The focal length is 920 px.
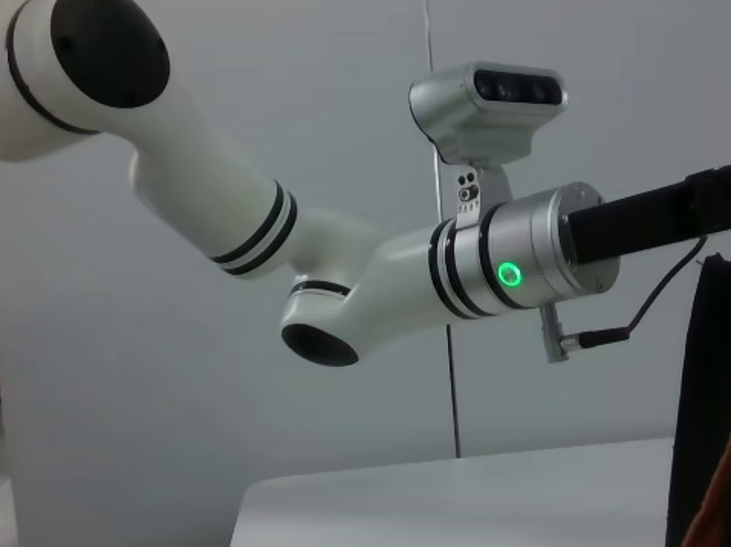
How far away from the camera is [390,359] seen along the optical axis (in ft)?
2.789

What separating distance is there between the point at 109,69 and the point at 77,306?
0.443 meters

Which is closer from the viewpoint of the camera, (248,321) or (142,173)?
(142,173)

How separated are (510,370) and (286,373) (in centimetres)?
20.7

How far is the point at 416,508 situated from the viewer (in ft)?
2.324

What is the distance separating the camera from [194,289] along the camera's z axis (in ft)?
2.742

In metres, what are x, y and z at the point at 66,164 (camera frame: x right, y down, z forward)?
(-0.257, -0.094, 0.821)

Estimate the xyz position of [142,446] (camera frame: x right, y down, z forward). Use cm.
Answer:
(-19.9, 15.6, 84.7)

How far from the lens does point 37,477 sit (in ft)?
2.778

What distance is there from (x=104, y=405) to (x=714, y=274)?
643 millimetres

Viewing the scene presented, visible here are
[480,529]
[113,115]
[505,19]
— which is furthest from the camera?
[505,19]

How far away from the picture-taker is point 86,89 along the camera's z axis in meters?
0.428

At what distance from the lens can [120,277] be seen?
83.2 cm

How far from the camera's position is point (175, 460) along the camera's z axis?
33.46 inches

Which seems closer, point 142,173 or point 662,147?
point 142,173

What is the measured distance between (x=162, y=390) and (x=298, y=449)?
13.3 centimetres

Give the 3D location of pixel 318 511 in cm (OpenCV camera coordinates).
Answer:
(-3.6, 18.4, 71.9)

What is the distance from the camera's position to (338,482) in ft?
2.594

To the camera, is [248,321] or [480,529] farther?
[248,321]

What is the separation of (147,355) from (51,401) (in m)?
0.092

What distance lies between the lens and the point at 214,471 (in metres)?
0.852

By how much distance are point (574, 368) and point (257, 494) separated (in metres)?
0.312

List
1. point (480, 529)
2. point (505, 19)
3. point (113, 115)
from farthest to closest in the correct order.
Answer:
point (505, 19)
point (480, 529)
point (113, 115)
